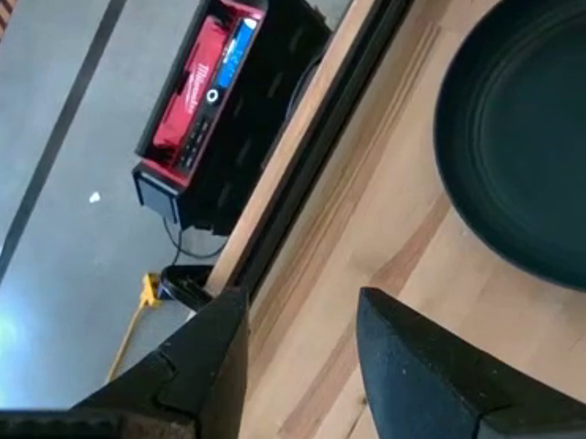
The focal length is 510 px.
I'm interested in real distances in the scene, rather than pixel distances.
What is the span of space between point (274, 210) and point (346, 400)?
149mm

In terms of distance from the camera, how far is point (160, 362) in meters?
0.070

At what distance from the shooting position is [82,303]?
165.1cm

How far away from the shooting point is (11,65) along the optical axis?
1.924m

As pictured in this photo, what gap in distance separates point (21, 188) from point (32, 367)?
64.7cm

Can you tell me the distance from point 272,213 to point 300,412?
152 millimetres

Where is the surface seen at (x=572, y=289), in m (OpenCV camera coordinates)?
(0.170, 0.043, 0.320)

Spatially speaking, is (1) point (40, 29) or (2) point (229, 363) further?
(1) point (40, 29)

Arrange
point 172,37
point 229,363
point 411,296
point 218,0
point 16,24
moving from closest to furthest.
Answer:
point 229,363
point 411,296
point 218,0
point 172,37
point 16,24

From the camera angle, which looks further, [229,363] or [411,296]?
[411,296]

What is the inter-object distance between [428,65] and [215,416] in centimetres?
34.9

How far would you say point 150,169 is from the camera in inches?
40.88

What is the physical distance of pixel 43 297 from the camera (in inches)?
68.11

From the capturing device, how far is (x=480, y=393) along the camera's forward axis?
64 millimetres

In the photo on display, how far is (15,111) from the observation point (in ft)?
6.200

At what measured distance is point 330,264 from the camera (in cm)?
38.6

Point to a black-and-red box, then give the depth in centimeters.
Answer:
(220, 67), 100.8 centimeters

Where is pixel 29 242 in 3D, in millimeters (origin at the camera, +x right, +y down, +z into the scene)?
(-955, 83, 1787)
